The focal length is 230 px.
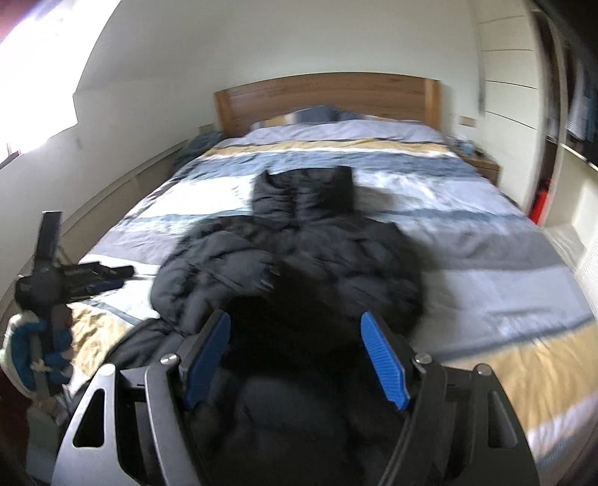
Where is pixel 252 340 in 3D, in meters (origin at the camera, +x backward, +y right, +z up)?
(-0.276, -0.056, -0.113)

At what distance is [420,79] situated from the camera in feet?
3.972

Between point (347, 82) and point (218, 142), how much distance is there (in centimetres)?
112.6

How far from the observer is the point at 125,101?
105.6 cm

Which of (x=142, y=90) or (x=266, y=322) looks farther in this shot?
(x=142, y=90)

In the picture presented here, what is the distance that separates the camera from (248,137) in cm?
149.7

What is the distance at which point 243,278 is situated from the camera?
29.4cm

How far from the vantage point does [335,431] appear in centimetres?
18.2

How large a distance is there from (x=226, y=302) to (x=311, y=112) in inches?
65.85

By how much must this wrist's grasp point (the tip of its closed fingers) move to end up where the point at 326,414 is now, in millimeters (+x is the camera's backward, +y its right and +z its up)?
(-68, 31, -136)

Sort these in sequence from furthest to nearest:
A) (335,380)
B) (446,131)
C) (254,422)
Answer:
(446,131) → (335,380) → (254,422)

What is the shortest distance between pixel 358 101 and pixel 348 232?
5.078 feet

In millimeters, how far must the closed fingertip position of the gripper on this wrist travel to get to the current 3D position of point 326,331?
155

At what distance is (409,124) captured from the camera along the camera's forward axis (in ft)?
4.178

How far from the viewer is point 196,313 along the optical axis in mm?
290

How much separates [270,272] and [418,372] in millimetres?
241

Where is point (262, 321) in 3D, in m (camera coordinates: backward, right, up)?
(-0.281, -0.042, -0.088)

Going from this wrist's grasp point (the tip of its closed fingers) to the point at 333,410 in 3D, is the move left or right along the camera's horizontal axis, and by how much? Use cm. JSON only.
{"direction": "right", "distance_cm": 4.0}

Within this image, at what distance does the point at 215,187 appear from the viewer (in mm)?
901

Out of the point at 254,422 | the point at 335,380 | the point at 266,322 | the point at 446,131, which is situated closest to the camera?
the point at 254,422

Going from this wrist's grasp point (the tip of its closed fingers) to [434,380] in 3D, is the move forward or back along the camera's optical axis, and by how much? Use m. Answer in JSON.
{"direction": "back", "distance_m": 0.071}

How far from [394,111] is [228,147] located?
1308 millimetres

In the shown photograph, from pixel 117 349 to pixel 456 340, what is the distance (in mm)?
586

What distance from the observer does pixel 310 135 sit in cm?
138.8

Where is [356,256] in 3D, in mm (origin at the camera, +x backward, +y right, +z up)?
(-342, 93, -7)

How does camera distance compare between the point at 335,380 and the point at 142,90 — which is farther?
the point at 142,90

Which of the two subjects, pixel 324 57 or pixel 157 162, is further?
pixel 157 162
